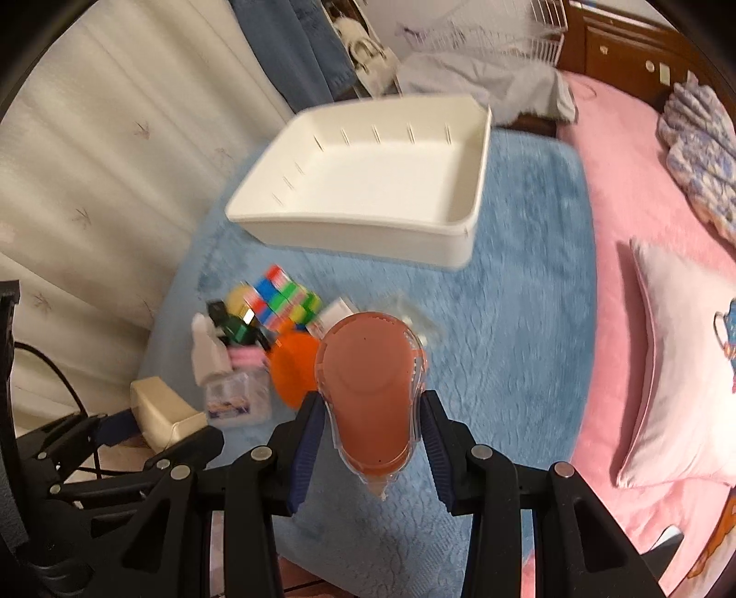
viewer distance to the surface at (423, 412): 10.2cm
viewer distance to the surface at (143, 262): 40.8cm
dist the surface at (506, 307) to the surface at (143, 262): 60.6cm
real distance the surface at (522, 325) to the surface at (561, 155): 29.0cm
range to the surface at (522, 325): 24.6cm
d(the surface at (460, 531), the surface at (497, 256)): 27.7cm
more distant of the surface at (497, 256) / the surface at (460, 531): the surface at (497, 256)
